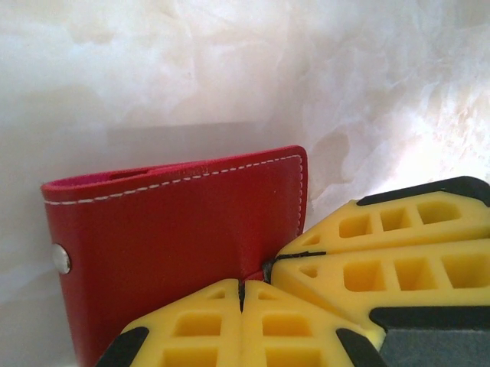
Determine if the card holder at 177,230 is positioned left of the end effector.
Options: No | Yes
Yes

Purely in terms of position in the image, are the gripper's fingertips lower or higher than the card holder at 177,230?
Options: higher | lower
lower

